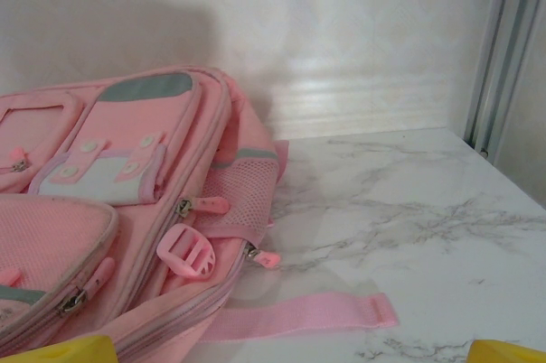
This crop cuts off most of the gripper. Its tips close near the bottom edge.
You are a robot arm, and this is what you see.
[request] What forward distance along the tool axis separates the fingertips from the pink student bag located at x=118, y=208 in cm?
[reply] 17.1 cm forward.
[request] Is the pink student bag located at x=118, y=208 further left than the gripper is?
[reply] Yes.
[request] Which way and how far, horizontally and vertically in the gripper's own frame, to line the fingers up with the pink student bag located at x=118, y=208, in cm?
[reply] 12.9 cm left; 3.0 cm down.
